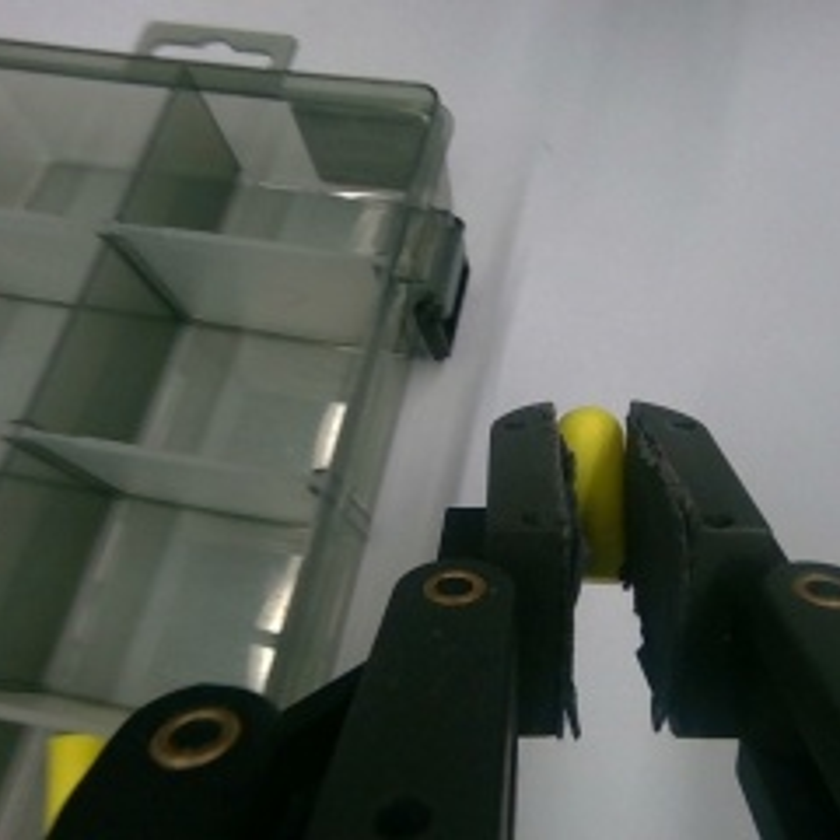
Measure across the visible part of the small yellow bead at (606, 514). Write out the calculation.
Real size ≈ 2.2 cm
Endpoints: (587, 406), (618, 578)
Apparent size = √((618 - 587)² + (578 - 406)²) = 175 px
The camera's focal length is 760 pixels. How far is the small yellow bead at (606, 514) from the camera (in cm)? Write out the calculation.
Depth = focal length × real size / apparent size = 760 × 2.2 / 175 = 9.6 cm
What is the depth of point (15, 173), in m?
0.22
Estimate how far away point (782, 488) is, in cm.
18.3
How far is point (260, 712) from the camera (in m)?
0.06
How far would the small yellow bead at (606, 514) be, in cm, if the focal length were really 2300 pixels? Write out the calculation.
Depth = focal length × real size / apparent size = 2300 × 2.2 / 175 = 28.9 cm
